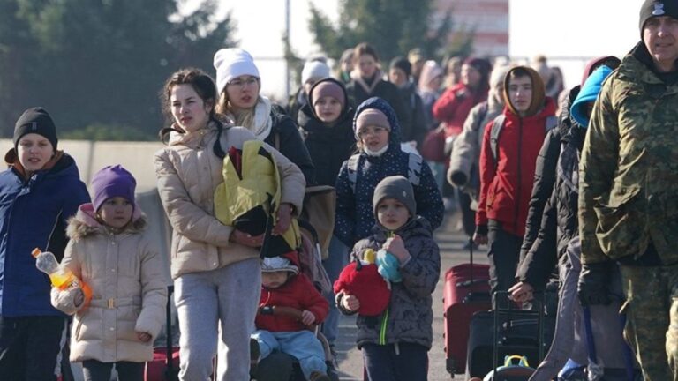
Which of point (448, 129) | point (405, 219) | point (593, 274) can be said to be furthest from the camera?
point (448, 129)

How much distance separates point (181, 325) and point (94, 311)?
1.47 ft

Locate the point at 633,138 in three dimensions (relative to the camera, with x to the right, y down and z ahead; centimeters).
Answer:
(124, -22, 1511)

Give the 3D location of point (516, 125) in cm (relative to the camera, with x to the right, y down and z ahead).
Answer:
(113, -41, 2270)

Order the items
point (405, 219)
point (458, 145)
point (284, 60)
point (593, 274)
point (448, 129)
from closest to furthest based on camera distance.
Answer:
1. point (593, 274)
2. point (405, 219)
3. point (458, 145)
4. point (448, 129)
5. point (284, 60)

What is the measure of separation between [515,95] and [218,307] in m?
5.61

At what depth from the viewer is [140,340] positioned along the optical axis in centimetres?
1754

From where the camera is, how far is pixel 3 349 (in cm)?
1852

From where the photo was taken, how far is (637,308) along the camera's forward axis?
1526 centimetres

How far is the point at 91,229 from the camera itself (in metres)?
17.8

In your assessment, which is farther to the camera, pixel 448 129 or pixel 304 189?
pixel 448 129

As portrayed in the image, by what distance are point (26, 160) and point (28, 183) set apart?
7.8 inches

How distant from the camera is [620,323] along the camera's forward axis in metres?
16.0

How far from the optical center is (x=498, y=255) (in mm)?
22148

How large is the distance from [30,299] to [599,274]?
12.8ft

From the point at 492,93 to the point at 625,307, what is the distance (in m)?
13.1

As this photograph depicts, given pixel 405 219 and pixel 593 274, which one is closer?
pixel 593 274

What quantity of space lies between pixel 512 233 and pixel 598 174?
22.0ft

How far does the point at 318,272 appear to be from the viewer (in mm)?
19445

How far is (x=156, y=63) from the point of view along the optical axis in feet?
260

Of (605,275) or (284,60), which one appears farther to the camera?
(284,60)

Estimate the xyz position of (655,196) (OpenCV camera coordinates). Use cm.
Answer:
(133, 2, 1506)

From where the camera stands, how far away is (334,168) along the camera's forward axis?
23.6 m
